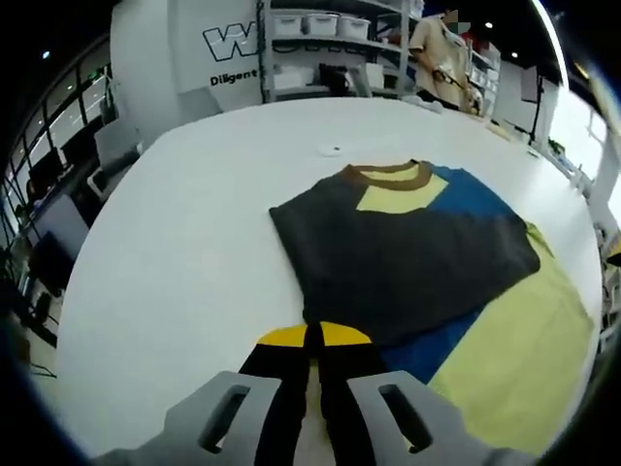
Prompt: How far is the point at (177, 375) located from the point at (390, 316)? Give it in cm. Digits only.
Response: 15.5

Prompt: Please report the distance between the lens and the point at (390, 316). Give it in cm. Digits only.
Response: 11.9

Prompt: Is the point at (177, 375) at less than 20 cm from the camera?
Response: Yes

